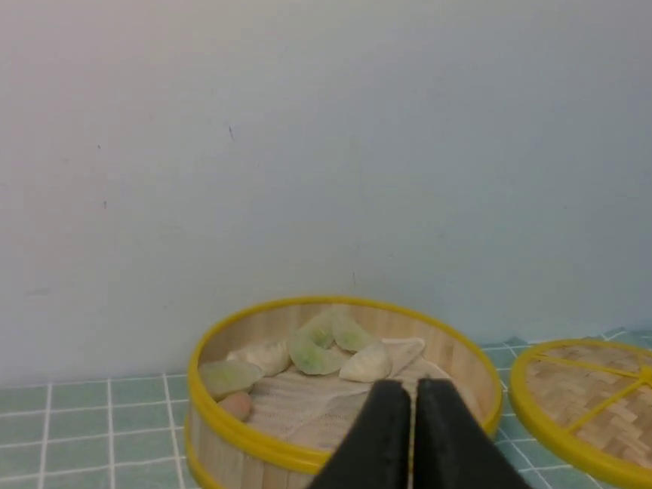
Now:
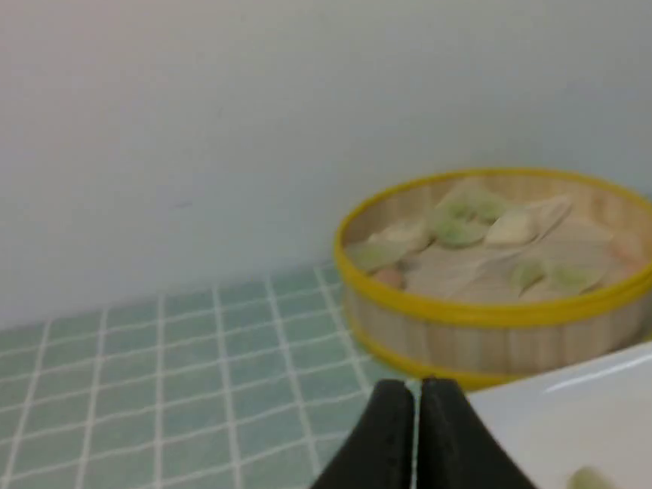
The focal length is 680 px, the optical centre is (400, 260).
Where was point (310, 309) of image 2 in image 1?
[148, 424]
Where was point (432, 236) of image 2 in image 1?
[291, 361]
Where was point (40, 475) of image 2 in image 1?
out of view
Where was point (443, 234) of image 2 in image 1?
[301, 361]
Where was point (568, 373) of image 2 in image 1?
out of view
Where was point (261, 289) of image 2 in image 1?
[101, 394]
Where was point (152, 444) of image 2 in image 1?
out of view
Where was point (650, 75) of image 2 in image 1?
[505, 241]
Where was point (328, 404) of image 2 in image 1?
out of view
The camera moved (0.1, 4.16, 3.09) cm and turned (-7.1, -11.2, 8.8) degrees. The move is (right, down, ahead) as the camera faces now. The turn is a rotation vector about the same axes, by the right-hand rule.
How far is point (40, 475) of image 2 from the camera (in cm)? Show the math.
Match in image 1: out of view, so can't triangulate
Depth ≈ 41.6 cm
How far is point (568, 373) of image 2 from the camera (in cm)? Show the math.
Match in image 1: out of view, so can't triangulate
Depth ≈ 43.2 cm
